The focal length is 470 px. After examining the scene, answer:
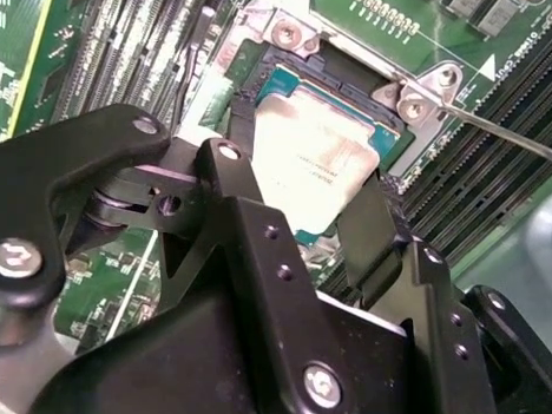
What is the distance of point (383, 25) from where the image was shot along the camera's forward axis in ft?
0.448

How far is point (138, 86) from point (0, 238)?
0.094m

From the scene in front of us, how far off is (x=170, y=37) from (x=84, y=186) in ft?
0.227

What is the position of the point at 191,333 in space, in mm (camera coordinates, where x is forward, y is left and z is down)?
(68, 12, 18)

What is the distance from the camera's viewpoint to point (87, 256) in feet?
0.637

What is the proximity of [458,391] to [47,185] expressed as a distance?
0.075m

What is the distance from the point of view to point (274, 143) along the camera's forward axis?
5.57 inches

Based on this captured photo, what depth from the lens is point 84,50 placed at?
0.456ft

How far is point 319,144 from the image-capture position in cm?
14.2

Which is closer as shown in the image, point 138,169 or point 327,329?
point 327,329

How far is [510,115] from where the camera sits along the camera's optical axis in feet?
0.498

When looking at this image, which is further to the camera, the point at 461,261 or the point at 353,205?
the point at 461,261

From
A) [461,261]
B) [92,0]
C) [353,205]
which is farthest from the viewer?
[461,261]

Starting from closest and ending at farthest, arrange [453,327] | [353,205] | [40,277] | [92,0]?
[40,277]
[453,327]
[92,0]
[353,205]

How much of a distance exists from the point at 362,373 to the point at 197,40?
0.346 feet

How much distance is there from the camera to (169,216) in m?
0.107

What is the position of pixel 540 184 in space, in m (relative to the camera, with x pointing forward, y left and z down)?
(0.166, -0.094, -0.008)

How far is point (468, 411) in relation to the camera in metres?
0.074

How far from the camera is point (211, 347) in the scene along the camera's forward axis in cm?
6.7

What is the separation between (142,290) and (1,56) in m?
0.108

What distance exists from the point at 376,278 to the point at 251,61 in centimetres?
7.4

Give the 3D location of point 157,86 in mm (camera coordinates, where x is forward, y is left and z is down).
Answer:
(147, 38, -38)

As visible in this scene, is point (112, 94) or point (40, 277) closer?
point (40, 277)
